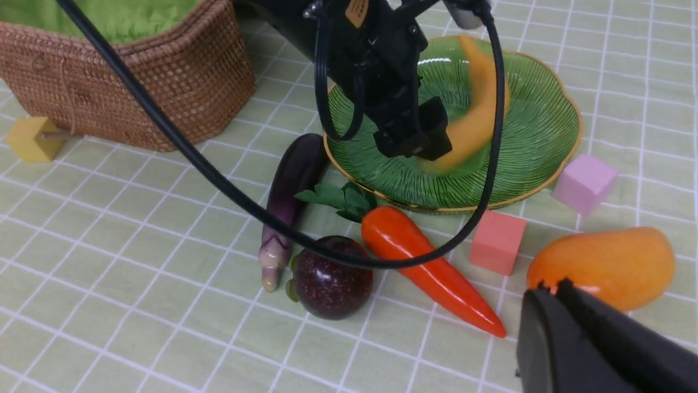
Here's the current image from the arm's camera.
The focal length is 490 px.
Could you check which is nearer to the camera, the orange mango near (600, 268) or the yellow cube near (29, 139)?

the orange mango

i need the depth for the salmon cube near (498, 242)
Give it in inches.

15.5 inches

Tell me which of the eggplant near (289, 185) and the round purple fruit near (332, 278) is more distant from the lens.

the eggplant

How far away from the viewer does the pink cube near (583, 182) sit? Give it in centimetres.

42.5 centimetres

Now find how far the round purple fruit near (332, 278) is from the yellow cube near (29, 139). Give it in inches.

14.2 inches

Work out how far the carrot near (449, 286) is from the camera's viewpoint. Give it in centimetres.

38.3 centimetres

